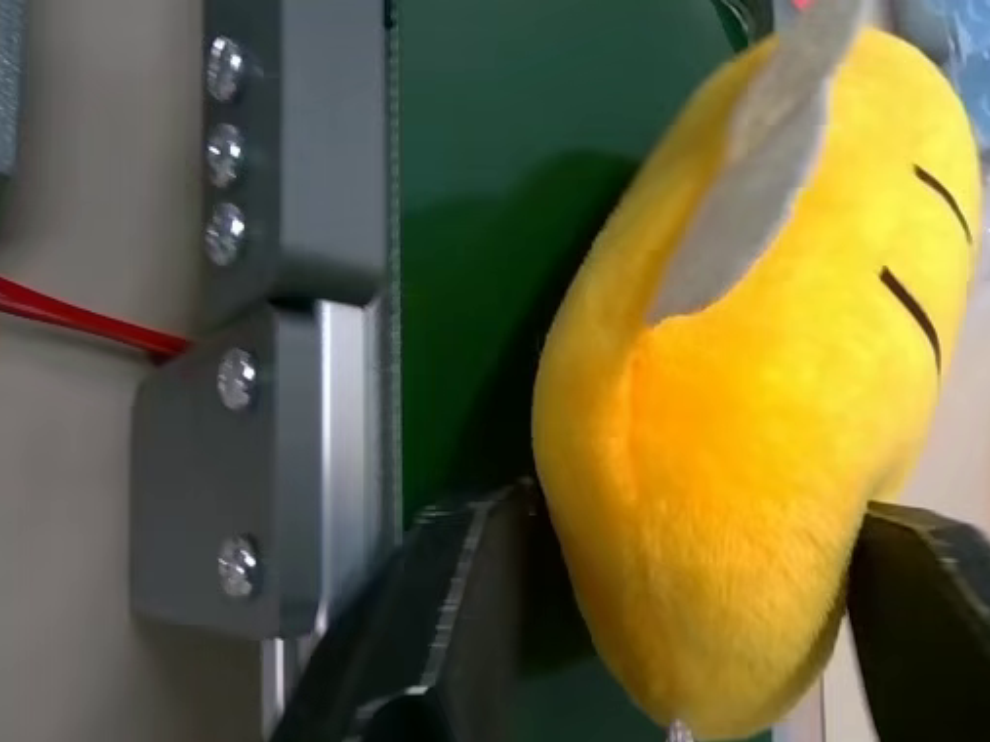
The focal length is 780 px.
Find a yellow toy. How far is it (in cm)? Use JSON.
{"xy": [754, 332], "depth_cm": 8.5}
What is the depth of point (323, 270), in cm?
8.2
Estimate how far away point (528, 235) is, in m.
0.110
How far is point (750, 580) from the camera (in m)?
0.083
